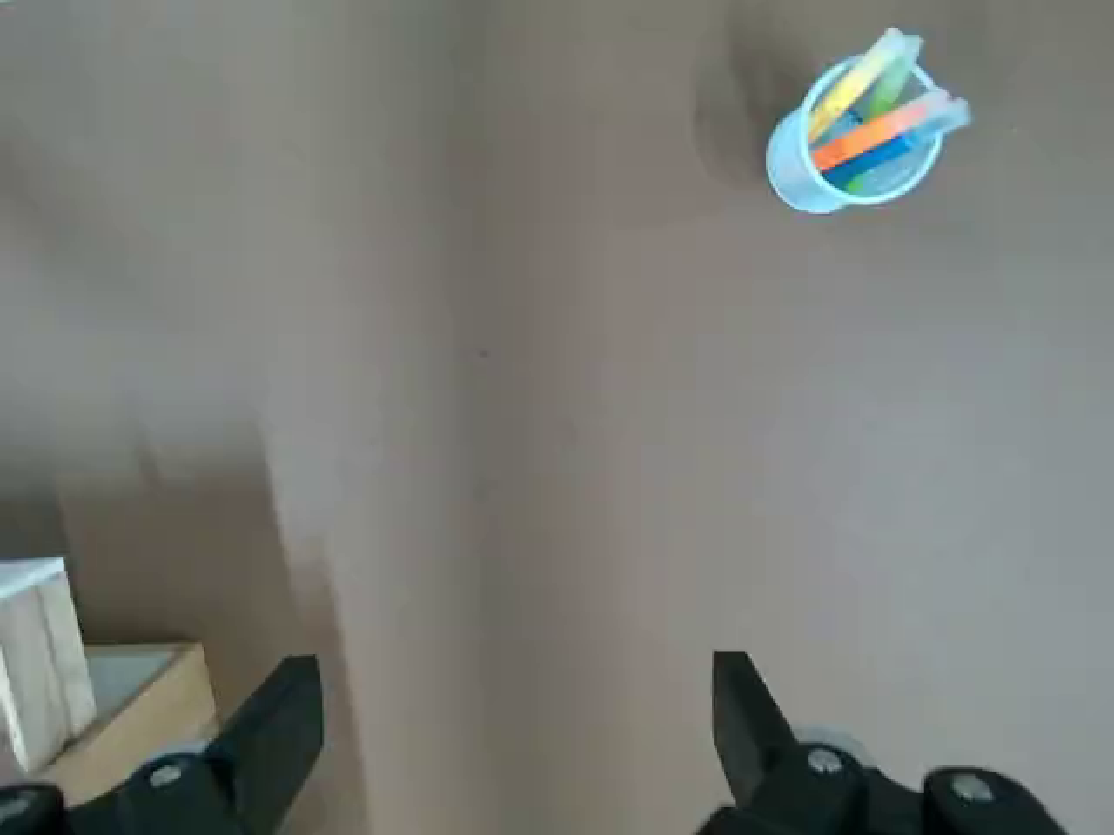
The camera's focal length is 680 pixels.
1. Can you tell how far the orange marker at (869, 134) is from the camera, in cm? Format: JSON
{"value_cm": 44.1}
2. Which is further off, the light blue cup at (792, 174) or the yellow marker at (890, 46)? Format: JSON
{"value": "light blue cup"}
